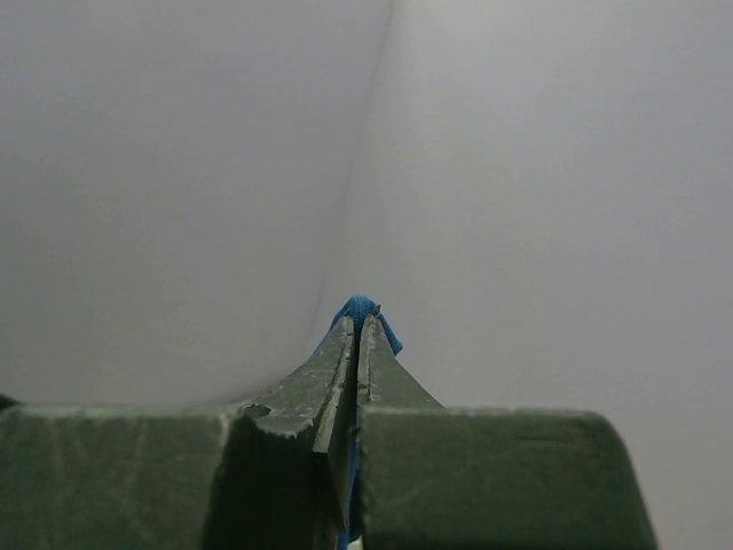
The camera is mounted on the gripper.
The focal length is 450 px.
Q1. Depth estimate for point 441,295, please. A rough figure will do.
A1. Estimated at 74 centimeters.

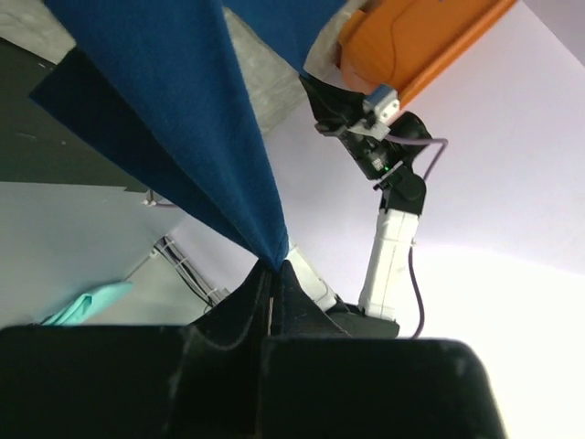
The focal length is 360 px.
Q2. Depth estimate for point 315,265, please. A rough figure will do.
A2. Estimated at 90 centimeters.

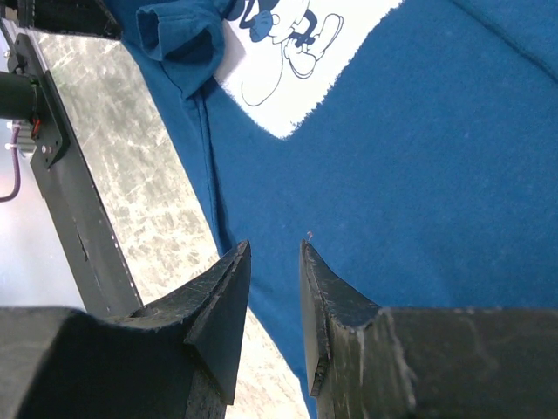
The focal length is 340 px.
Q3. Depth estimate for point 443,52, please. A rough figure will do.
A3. Estimated at 20 centimeters.

